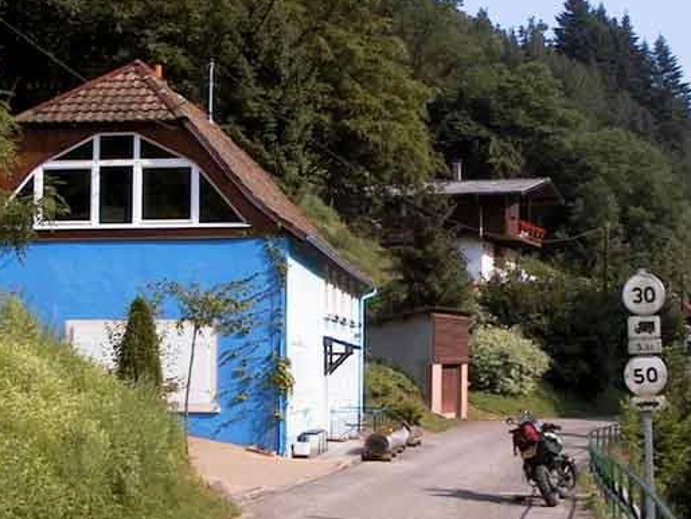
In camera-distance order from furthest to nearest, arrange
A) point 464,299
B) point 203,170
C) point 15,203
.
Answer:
point 464,299
point 203,170
point 15,203

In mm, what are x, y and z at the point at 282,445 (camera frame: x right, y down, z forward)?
(-1270, 3784, 25551)

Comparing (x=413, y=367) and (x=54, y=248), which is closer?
(x=54, y=248)

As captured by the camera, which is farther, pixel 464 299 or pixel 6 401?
pixel 464 299

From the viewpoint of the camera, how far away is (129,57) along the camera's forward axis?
4310 cm

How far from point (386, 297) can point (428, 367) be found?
4.21m

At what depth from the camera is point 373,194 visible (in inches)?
2198

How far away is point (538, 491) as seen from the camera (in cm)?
1997

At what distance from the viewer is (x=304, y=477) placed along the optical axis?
21620 millimetres

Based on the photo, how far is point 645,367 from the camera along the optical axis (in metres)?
12.4

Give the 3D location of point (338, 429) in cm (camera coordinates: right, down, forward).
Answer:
(-19, 437, 3228)

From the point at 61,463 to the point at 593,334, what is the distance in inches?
1951

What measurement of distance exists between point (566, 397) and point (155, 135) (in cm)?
3710

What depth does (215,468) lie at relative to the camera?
2133 centimetres

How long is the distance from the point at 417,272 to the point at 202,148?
25776 millimetres

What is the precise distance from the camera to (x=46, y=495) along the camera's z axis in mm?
10938

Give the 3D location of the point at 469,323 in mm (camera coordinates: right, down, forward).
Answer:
(5249, 2696, 52993)

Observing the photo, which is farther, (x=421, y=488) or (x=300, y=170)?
(x=300, y=170)

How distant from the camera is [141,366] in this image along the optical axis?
20055 millimetres

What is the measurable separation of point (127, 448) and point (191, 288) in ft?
40.7

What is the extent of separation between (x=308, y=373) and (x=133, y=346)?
8.92m

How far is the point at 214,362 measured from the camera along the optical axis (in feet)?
84.6

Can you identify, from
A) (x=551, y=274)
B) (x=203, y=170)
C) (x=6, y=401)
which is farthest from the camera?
(x=551, y=274)
